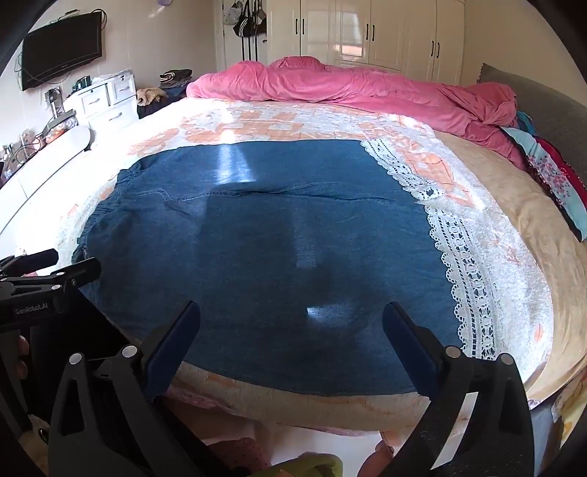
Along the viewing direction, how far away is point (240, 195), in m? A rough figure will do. Looks like 0.26 metres.
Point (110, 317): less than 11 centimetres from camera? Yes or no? no
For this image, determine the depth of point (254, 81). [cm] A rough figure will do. Point (254, 81) sits about 72 centimetres away.
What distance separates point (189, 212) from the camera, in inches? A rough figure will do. Roughly 9 inches.
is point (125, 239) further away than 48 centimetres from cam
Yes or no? no
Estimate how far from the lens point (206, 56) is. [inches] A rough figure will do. The depth is 87 inches.
